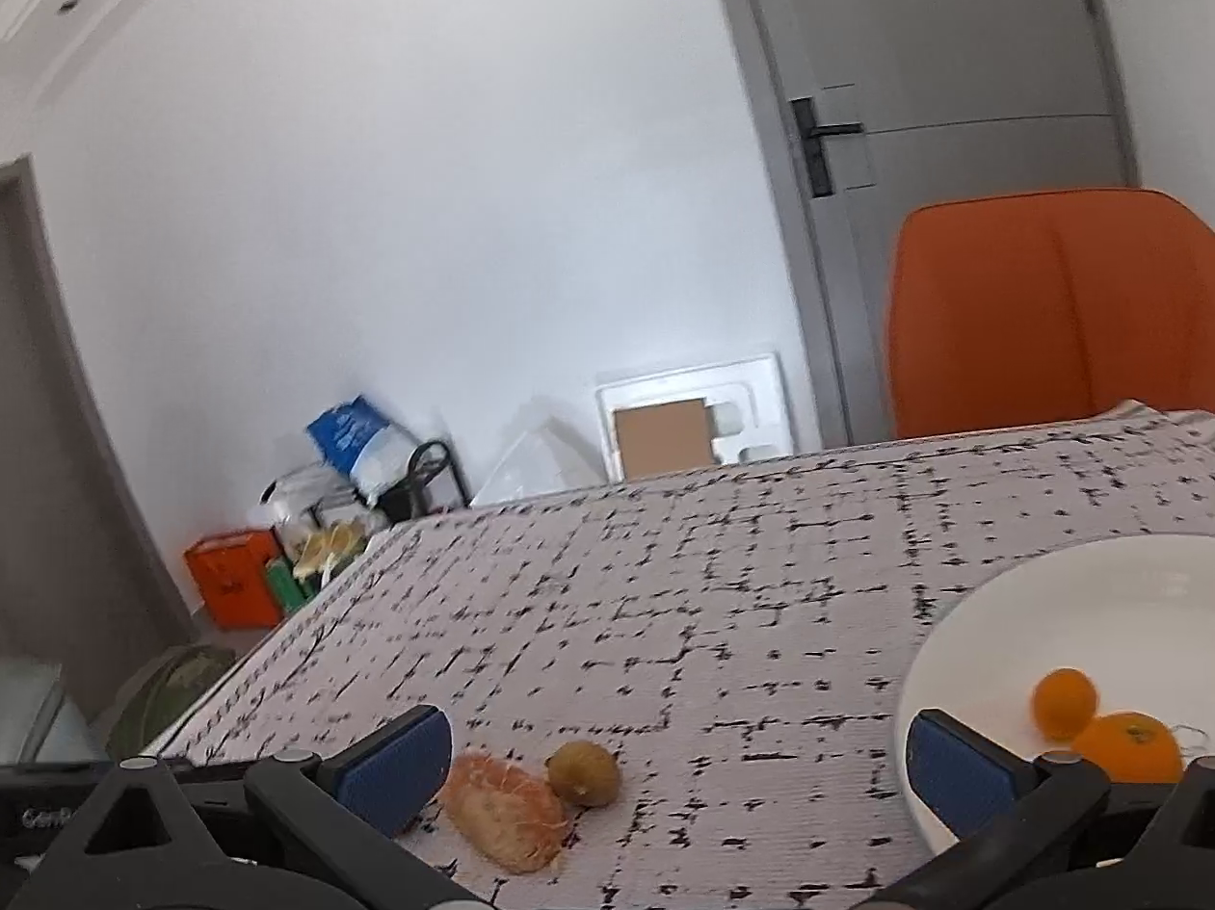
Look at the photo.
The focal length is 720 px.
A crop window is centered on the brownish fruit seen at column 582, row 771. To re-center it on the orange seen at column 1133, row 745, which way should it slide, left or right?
Right.
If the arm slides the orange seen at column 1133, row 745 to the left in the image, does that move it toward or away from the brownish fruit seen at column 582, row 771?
Toward.
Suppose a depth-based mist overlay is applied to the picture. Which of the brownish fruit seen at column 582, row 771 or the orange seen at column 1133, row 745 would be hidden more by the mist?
The brownish fruit.
